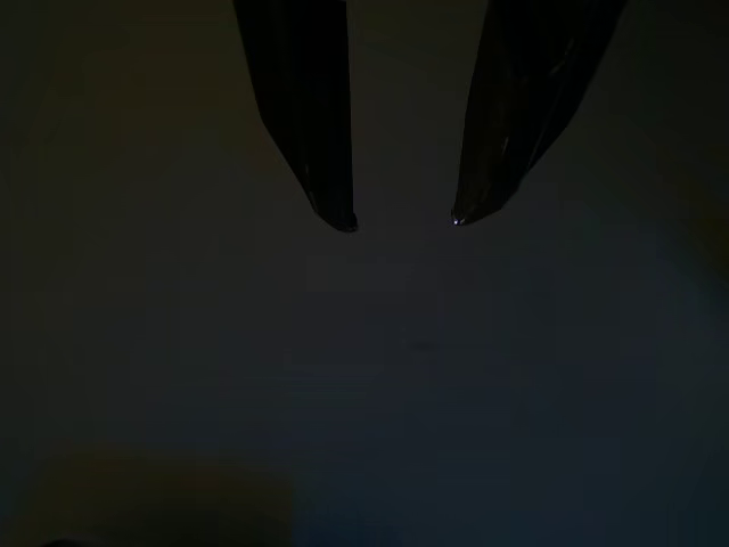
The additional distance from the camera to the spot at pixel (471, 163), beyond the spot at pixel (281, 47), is 3.1 centimeters.
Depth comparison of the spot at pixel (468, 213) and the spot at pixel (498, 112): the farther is the spot at pixel (468, 213).
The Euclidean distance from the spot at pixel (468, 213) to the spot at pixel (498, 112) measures 2.6 centimeters.
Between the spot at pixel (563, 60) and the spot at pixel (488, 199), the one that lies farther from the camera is the spot at pixel (488, 199).
